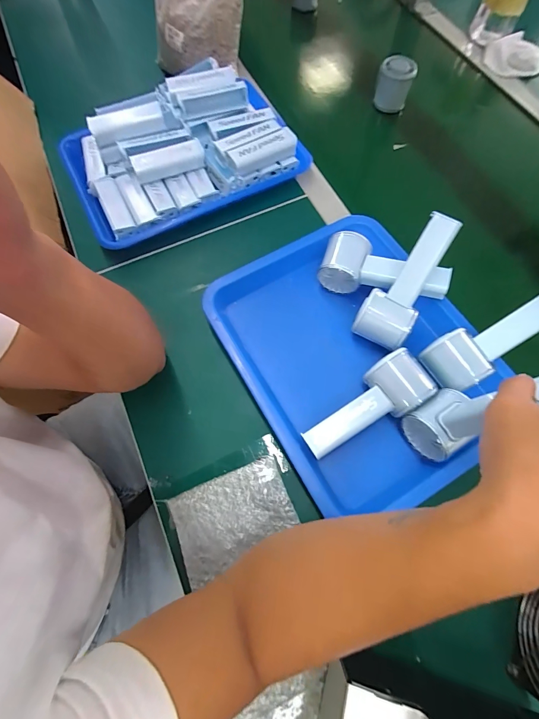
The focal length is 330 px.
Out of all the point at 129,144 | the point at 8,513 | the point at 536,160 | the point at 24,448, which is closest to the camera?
the point at 8,513

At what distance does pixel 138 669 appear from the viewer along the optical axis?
7.97 inches

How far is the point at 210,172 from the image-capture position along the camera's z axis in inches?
19.58

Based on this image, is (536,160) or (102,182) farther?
(536,160)

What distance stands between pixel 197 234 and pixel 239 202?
3.14 inches

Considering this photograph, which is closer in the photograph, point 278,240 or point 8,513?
point 8,513

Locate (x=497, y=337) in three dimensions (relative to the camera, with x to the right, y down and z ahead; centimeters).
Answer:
(24.4, -2.4, 35.8)

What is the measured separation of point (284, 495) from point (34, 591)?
0.713ft

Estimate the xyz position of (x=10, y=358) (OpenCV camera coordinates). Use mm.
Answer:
(-212, -1, 273)

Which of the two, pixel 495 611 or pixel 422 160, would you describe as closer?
pixel 495 611

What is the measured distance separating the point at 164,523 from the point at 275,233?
0.407m

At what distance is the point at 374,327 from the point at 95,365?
0.293 metres

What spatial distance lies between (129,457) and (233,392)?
0.229 meters

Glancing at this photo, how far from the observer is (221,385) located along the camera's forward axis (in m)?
0.413

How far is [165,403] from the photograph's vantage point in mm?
400

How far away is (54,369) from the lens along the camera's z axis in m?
0.297

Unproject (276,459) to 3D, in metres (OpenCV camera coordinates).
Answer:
(0.008, 0.112, 0.376)

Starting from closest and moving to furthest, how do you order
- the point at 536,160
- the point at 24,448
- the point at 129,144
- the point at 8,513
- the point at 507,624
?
the point at 8,513
the point at 24,448
the point at 507,624
the point at 129,144
the point at 536,160

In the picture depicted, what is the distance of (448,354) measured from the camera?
1.199 feet

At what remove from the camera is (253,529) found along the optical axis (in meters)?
0.343

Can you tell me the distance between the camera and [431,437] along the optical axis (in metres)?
0.354

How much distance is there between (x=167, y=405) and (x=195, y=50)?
0.572 metres

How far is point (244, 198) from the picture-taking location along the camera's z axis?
0.504 metres
